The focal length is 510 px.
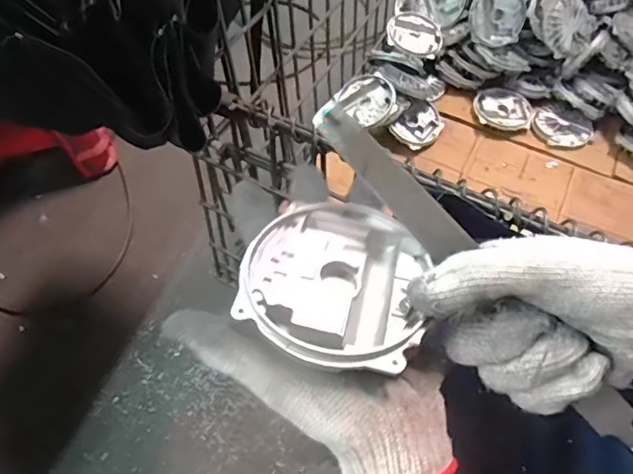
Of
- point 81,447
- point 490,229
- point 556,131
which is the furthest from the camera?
point 556,131

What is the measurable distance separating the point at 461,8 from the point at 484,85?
0.18 metres

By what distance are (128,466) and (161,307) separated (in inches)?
10.42

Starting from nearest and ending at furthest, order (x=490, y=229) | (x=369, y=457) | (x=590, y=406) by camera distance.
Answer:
(x=369, y=457), (x=590, y=406), (x=490, y=229)

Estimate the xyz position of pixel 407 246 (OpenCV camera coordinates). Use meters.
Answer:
(0.055, 0.006, 0.307)

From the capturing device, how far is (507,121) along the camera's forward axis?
3.164ft

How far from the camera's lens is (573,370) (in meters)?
0.27

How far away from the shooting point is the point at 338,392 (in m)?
0.26

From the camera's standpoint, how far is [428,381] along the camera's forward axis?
287mm

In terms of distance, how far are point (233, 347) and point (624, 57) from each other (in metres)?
1.03

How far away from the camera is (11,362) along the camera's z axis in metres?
0.87

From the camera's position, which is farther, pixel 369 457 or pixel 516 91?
pixel 516 91

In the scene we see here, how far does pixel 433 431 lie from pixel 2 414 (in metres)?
0.82

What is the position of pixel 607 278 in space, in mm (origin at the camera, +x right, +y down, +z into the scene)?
(143, 20, 250)

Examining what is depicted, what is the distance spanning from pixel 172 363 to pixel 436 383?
2.253ft

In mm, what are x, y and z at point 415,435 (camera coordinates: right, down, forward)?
(53, 106, 270)

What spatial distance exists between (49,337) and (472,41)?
968 millimetres

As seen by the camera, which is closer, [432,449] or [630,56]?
[432,449]

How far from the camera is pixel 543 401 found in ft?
0.91

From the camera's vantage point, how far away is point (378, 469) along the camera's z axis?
266 mm

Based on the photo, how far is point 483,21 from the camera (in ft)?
3.20

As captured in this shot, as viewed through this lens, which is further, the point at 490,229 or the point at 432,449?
the point at 490,229

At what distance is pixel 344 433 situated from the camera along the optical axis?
0.26 meters
